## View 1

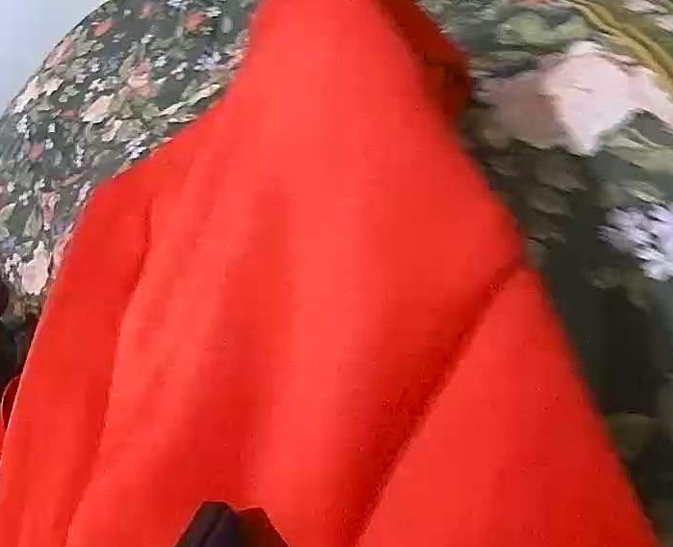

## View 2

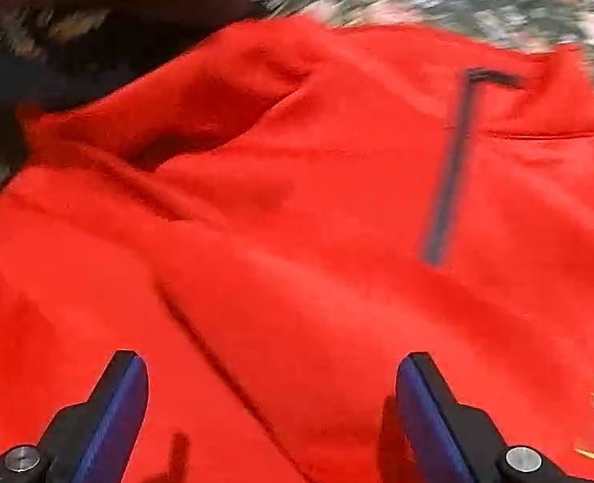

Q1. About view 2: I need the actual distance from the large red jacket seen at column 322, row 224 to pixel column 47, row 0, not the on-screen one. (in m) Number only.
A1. 0.171

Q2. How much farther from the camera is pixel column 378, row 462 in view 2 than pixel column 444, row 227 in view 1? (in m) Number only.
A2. 0.037

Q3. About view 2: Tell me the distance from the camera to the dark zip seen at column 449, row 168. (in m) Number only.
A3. 0.237

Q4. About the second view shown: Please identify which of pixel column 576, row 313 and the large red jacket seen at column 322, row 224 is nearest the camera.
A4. pixel column 576, row 313

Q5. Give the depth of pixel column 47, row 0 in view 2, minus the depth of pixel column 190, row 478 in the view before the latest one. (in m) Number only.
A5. 0.066

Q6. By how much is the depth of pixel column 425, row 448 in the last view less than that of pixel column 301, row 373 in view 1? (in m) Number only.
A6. 0.023

